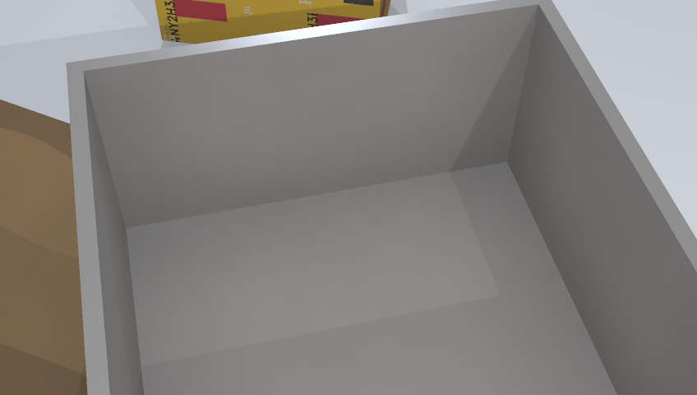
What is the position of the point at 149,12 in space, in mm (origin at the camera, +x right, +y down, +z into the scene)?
(-84, -78, 395)

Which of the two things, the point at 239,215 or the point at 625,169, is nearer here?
the point at 625,169

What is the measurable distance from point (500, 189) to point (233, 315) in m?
0.10

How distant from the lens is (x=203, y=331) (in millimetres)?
289

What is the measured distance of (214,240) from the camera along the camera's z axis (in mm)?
312

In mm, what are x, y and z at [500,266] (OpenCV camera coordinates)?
(50, 22, 307)

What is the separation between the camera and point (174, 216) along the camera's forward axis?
1.039 feet

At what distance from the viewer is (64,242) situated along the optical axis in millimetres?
315

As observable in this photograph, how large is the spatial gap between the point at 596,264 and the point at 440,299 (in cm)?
5.0

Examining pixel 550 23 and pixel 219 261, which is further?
pixel 219 261

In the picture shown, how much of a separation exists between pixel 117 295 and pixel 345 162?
99mm

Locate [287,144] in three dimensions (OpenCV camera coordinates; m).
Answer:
(-0.020, -0.017, 0.304)

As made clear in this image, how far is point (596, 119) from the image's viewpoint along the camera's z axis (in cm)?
25.8

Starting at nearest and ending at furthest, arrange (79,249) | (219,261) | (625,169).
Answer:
(79,249) < (625,169) < (219,261)

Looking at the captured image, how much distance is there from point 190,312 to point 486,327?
92mm

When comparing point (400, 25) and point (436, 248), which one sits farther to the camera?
point (436, 248)

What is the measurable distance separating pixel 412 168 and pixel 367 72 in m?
0.05

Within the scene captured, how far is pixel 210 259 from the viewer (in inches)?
12.10

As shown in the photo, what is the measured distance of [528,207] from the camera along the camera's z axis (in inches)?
12.72

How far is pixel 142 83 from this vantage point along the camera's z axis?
10.67 inches

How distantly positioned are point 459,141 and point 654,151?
78 mm

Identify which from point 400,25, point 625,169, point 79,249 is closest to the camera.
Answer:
point 79,249

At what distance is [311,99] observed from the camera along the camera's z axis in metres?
0.29
